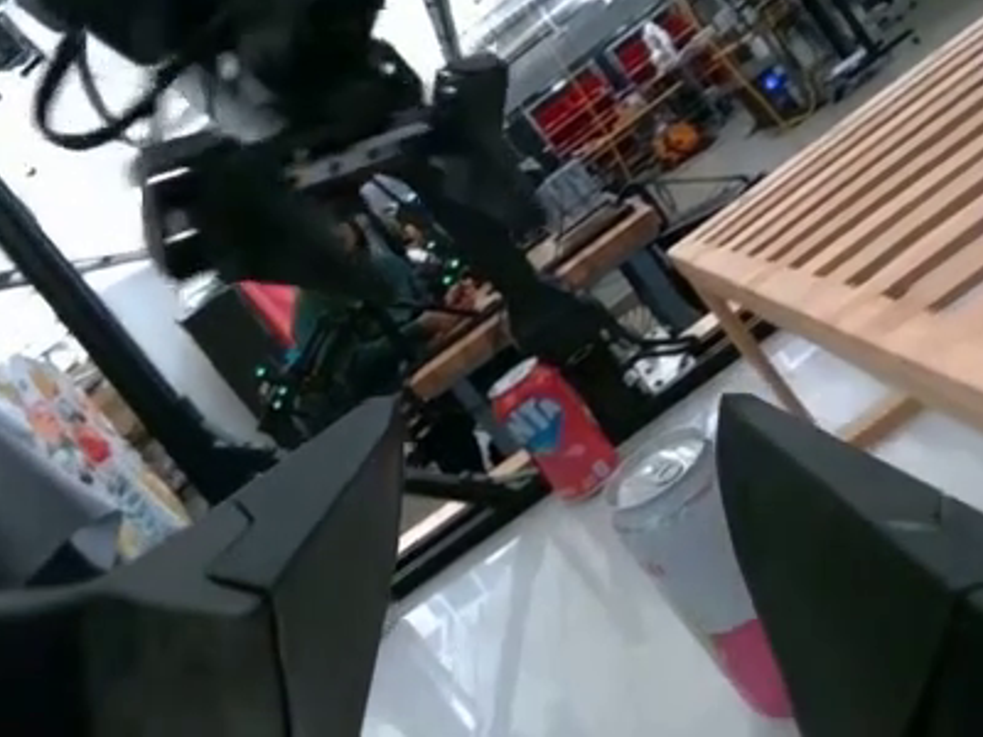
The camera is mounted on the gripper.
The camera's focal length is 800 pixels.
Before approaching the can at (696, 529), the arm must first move 0.072 m to the right and 0.149 m down.
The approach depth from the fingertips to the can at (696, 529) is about 0.175 m.
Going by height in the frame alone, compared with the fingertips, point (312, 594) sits lower.
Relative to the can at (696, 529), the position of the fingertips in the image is higher.
